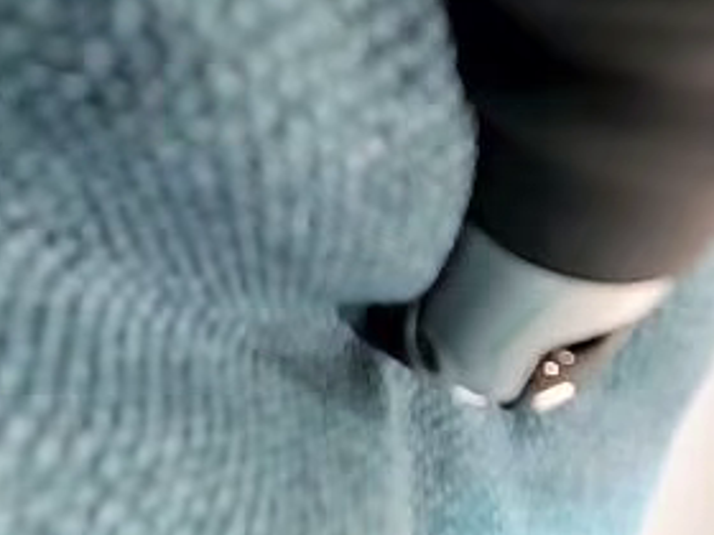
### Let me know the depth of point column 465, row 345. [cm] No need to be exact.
9 cm.

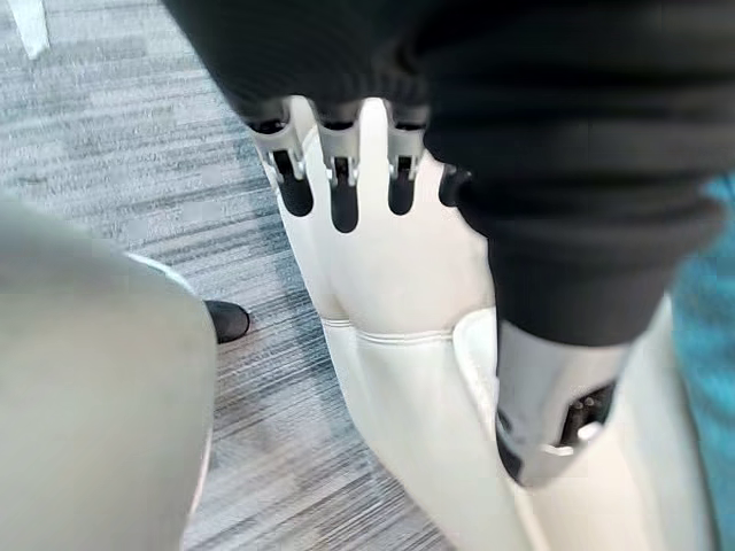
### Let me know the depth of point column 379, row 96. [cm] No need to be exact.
8 cm.

